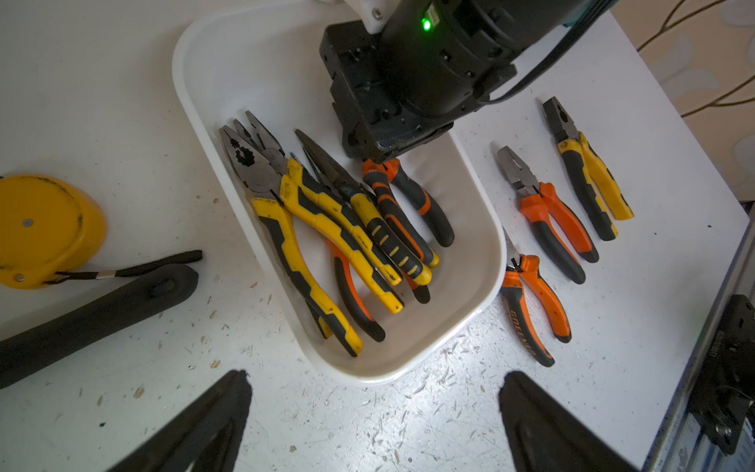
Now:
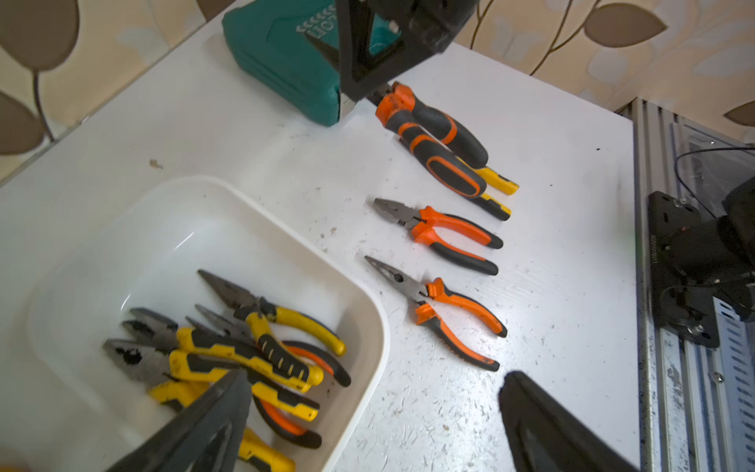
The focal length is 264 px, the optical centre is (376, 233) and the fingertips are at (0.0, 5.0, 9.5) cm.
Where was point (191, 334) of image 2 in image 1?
[302, 170]
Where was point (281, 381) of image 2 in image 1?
[376, 262]
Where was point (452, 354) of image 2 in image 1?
[514, 330]
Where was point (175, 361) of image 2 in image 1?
[287, 185]
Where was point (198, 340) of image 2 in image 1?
[305, 180]
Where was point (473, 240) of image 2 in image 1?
[570, 242]
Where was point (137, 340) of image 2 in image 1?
[251, 144]
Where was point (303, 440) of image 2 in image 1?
[370, 326]
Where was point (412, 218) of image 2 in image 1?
[531, 186]
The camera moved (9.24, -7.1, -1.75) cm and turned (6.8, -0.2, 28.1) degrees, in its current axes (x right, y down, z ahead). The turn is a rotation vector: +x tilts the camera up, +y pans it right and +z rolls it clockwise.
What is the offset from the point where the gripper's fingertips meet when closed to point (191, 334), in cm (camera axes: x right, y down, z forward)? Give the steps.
Same point in image 1: (302, 170)
Lens distortion: small
Without the rotation = (302, 170) rotated by (-6.8, 0.2, -28.1) degrees = (291, 242)
Parallax in x = 291 - 191 = 100 px
Pixels from centre = 291 - 376 = -85 px
Depth = (focal length * move right - pixels from centre * move ahead) / parallax = (264 * 9.24 - (-85) * (-1.75)) / 100 = (2439.36 - 148.75) / 100 = 2290.61 / 100 = 22.9 cm
Right of the camera ≈ -16.1 cm
Down from the camera ≈ 8.2 cm
Offset = (right, down, depth) - fingertips = (-16.1, 8.2, 22.9) - (0.0, 5.0, 9.5) = (-16.1, 3.2, 13.4) cm
Between the fingers? no
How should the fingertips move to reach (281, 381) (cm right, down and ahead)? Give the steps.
Same point in image 1: (376, 262)
Lens distortion: small
Without the rotation = (376, 262) rotated by (-6.8, 0.2, -28.1) degrees = (398, 289)
Parallax in x = 398 - 281 = 117 px
Pixels from centre = 398 - 376 = 22 px
Depth = (focal length * move right - pixels from centre * move ahead) / parallax = (264 * 9.24 - 22 * (-1.75)) / 117 = (2439.36 - (-38.5)) / 117 = 2477.86 / 117 = 21.2 cm
Right of the camera ≈ -7.7 cm
Down from the camera ≈ 11.2 cm
Offset = (right, down, depth) - fingertips = (-7.7, 11.2, 21.2) - (0.0, 5.0, 9.5) = (-7.7, 6.2, 11.7) cm
Between the fingers? no
